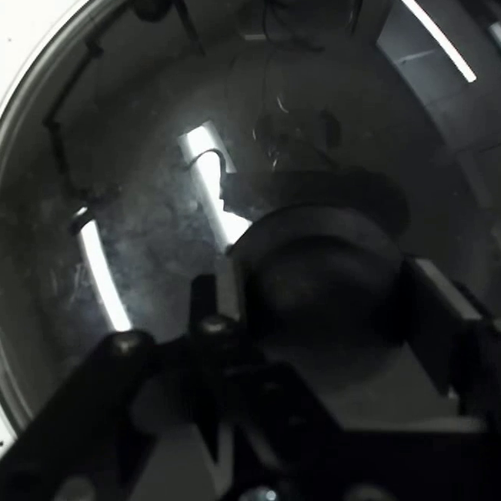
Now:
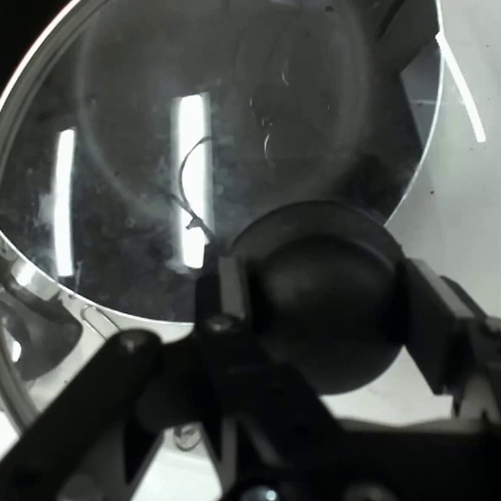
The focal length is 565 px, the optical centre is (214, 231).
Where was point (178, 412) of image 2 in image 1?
on the gripper
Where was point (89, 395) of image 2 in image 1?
on the gripper
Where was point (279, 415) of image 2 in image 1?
on the gripper
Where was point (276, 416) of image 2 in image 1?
on the gripper
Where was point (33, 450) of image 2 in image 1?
on the gripper
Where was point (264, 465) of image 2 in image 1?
on the gripper
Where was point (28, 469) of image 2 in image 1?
on the gripper
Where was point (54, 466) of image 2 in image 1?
on the gripper
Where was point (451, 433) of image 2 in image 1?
on the gripper
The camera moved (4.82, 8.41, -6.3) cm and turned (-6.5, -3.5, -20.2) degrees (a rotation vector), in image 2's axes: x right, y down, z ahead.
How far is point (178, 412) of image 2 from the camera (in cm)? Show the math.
Same point in image 1: it moves with the camera, so can't triangulate
Depth by eye ≈ 11.7 cm
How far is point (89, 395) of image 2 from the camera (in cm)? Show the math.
Same point in image 1: it moves with the camera, so can't triangulate
Depth by eye ≈ 10.0 cm
